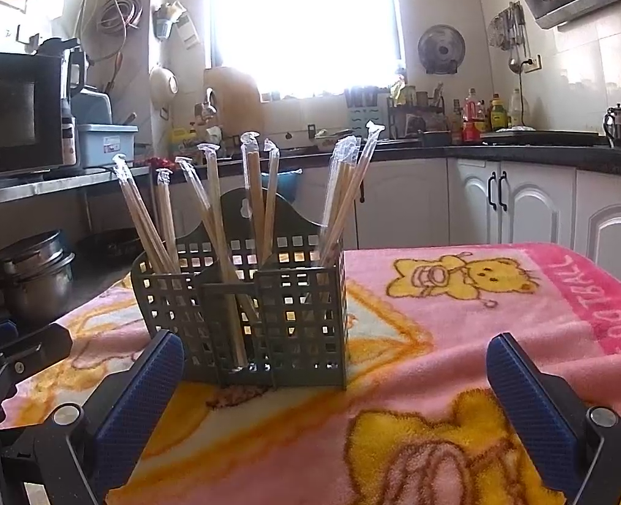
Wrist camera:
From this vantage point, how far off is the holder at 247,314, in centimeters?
28.9 cm

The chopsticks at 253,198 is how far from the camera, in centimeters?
33.1 cm

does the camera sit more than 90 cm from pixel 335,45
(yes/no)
yes

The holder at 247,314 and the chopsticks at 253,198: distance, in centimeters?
10.5 cm

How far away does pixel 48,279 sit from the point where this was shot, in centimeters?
77.4 cm

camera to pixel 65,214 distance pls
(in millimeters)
1350 mm

